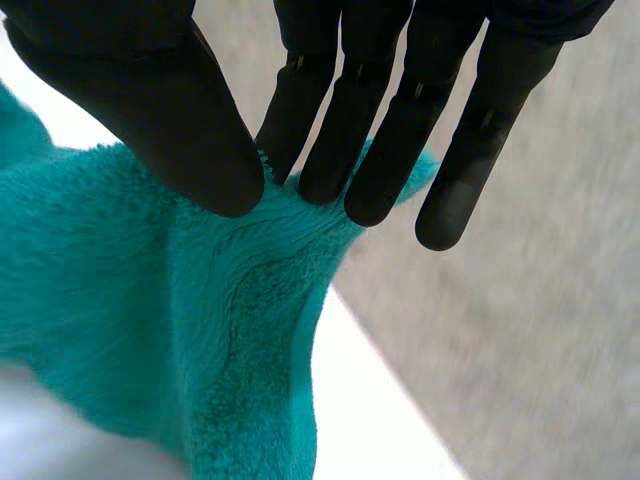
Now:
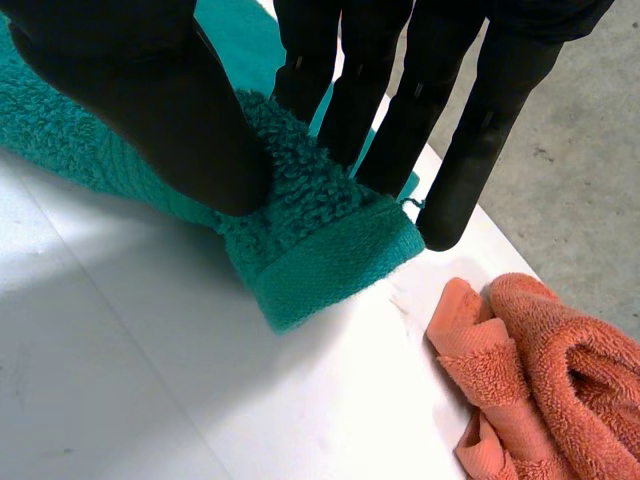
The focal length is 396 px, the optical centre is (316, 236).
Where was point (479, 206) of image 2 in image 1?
[403, 388]
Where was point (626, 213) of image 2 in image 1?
[534, 415]
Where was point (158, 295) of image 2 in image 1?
out of view
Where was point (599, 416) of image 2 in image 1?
out of view
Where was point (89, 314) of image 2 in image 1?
out of view
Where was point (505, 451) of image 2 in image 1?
out of view
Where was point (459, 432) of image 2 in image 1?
out of view
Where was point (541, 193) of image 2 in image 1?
[458, 384]
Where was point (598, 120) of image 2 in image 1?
[503, 324]
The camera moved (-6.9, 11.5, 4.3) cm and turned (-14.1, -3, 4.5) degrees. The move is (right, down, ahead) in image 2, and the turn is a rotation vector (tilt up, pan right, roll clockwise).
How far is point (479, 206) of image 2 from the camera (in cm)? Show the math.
Match in image 1: (403, 388)
Lens distortion: small
Corrected for the turn = (403, 388) rotated by (14.1, 3, -4.5) degrees = (427, 278)
Parallax in y = 278 - 206 = 72 px
Pixels from centre = 278 - 236 = 42 px
Depth = (focal length * move down - pixels from centre * move ahead) / parallax = (396 * 11.5 - 42 * 4.3) / 72 = (4554 - 180.6) / 72 = 4373.4 / 72 = 60.7 cm
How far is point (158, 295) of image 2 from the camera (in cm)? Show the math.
Match in image 1: out of view, so can't triangulate
Estimated depth: about 14.8 cm
